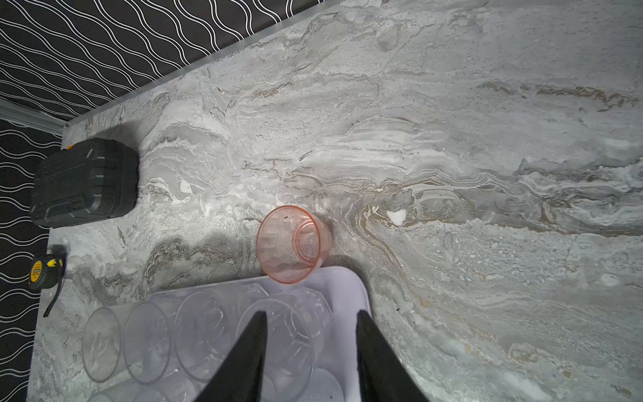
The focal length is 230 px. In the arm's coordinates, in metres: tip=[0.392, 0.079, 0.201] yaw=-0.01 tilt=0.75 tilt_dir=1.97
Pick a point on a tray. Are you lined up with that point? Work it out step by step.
Tray: at (338, 282)
Where the gripper would land if lowered straight down: (369, 276)
Offset right in the image: about -0.038 m
Offset up in the image: about -0.008 m
Image right, in the arm's axes = (cos(yaw), sin(yaw)) = (cos(-0.01), sin(-0.01)) = (1.000, -0.010)
Image up, in the arm's axes = (-sin(yaw), cos(yaw)) = (0.010, 1.000)
Move = offset right * image right + offset up * image up = -0.038 * (1.000, -0.010) + (-0.008) * (0.010, 1.000) = (-0.038, -0.008) m
Goal = tip + move = (0.392, 0.079) + (-0.038, -0.008) = (0.354, 0.071) m
Distance to move = sqrt((-0.038)^2 + (-0.008)^2) = 0.039 m
Lined up (within 0.02 m)? 0.039 >= 0.02, so no
